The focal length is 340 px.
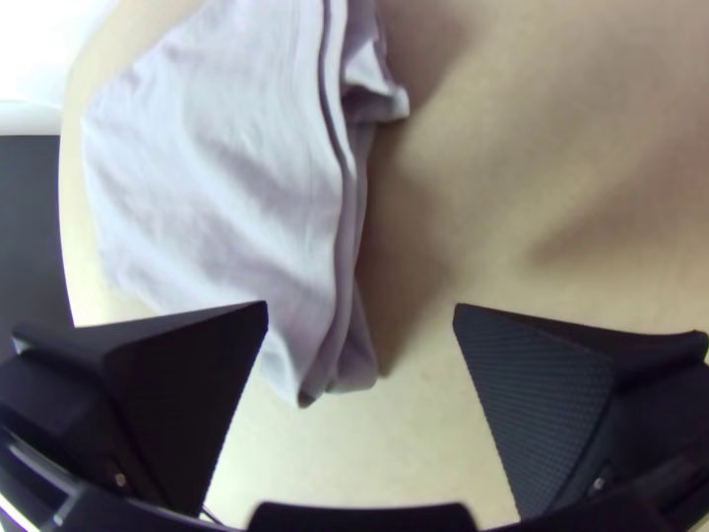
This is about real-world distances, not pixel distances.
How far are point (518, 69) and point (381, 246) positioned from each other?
0.315ft

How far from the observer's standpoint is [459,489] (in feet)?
0.51

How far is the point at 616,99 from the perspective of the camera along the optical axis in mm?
87

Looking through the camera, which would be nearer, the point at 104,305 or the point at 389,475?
the point at 389,475

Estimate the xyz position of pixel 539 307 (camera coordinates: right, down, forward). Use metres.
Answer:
(0.073, 0.019, 0.121)

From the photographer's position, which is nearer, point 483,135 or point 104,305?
point 483,135

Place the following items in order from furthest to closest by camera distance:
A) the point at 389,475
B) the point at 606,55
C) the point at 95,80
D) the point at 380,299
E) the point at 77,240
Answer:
the point at 77,240
the point at 95,80
the point at 389,475
the point at 380,299
the point at 606,55

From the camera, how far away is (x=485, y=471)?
0.478 feet

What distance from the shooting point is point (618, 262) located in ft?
0.33

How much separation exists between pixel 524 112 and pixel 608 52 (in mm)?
47

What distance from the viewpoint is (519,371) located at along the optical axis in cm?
7.1

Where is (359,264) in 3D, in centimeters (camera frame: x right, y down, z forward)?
(0.2, -0.1, 15.7)

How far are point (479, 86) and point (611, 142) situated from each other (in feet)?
0.19

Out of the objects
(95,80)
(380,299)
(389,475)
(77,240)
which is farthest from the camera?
(77,240)

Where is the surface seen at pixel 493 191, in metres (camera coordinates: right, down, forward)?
(0.054, -0.028, 0.121)

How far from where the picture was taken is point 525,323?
0.233 feet

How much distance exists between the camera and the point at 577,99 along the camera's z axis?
0.314 ft

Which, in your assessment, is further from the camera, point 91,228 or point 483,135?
point 91,228

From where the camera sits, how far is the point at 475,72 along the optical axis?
0.11 metres

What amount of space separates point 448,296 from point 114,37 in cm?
47.4

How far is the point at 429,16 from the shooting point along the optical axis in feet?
0.38

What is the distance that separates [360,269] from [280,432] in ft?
0.47

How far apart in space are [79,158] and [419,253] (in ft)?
1.72
